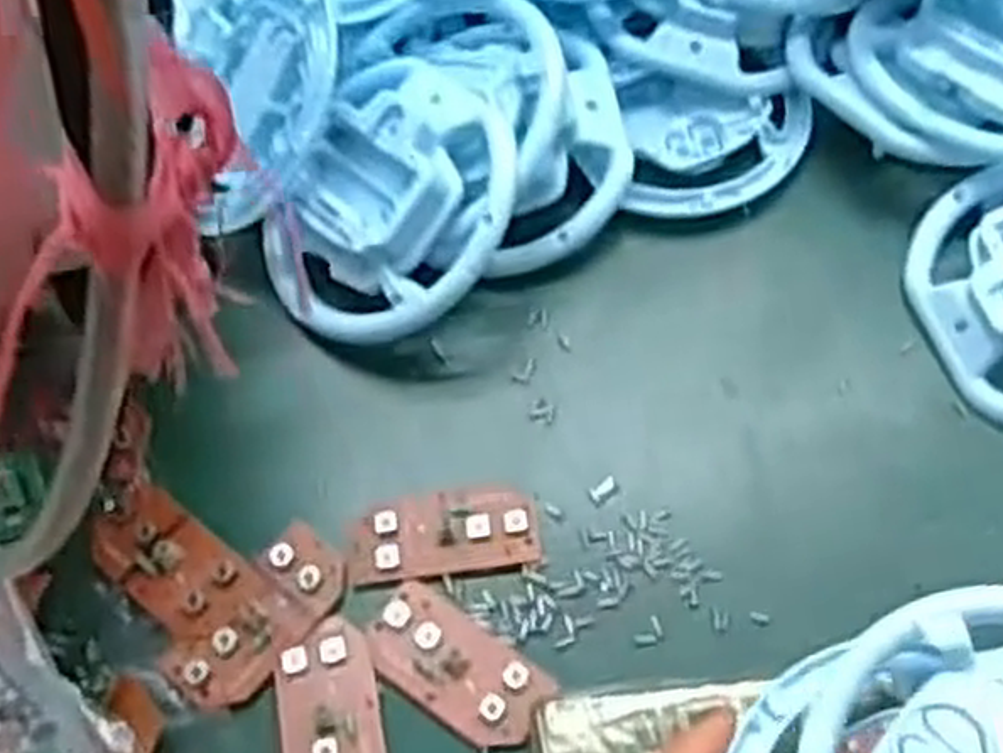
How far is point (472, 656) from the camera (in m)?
0.389
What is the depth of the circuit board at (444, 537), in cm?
41.2
